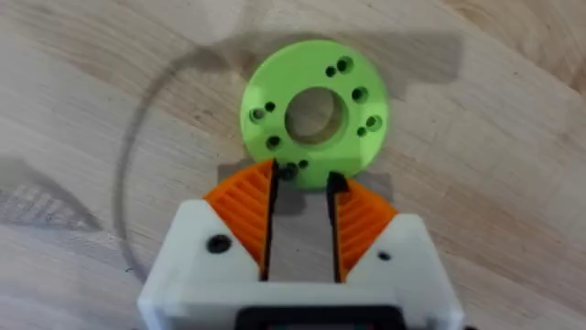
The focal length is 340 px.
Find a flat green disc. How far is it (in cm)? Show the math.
Location: (274, 92)
Endpoints: (252, 74), (379, 150)
Size in the image = sqrt((379 - 252)^2 + (150 - 74)^2) = 148 px
Actual size ≈ 8.5 cm
Depth = focal length * actual size / size in the image = 340 * 8.5 / 148 = 19.5 cm
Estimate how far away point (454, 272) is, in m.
0.253
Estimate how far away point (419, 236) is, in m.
0.143
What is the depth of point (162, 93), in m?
0.202
